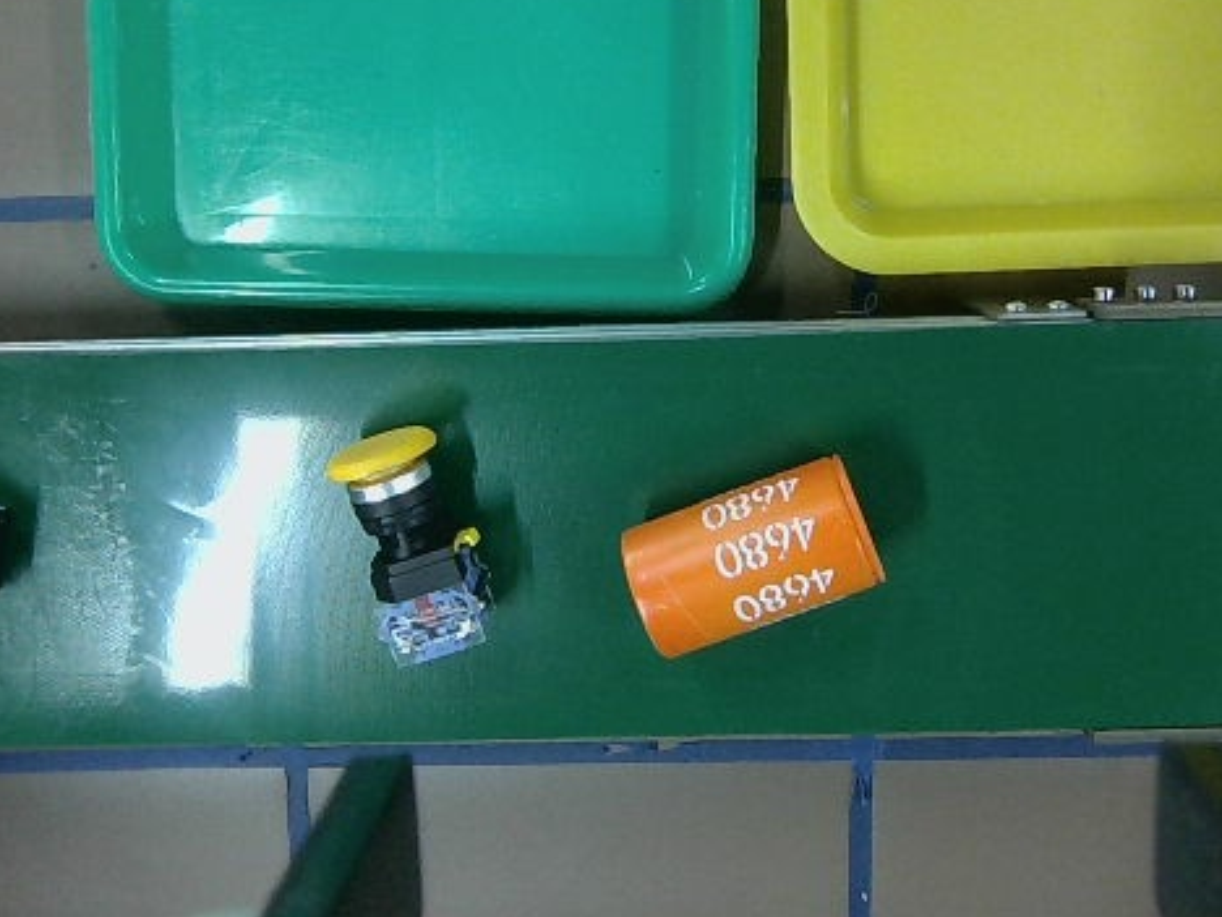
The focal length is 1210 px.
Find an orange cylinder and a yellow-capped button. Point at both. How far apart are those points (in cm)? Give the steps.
Orange cylinder: at (779, 547), depth ≈ 40.7 cm
Yellow-capped button: at (379, 455), depth ≈ 41.6 cm
Offset in the image plane ≈ 13.9 cm
Depth offset = 41.6 − 40.7 = 0.9 cm
Total distance = √(offset in the image plane² + depth offset²) = √(13.9² + 0.9²) = 13.9 cm
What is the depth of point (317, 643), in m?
0.444
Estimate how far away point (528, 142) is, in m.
0.482
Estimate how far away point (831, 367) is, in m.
0.425
